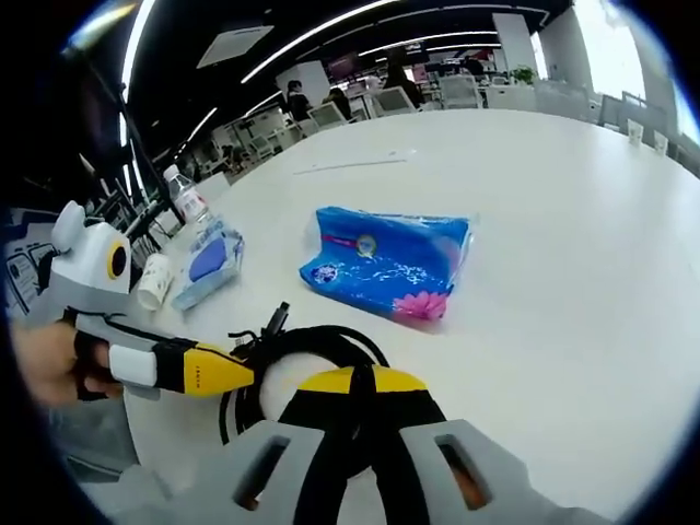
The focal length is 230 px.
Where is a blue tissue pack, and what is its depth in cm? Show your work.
Pixel: (385, 264)
Edge pixels: (369, 312), (396, 215)
Size in pixels = √((396 - 369)² + (312 - 215)²) = 101 px
Actual size ≈ 7.7 cm
Depth = focal length · actual size / size in pixels = 230 · 7.7 / 101 = 17.5 cm
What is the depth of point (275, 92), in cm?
423.7
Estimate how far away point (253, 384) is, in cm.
13.2
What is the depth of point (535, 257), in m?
0.14
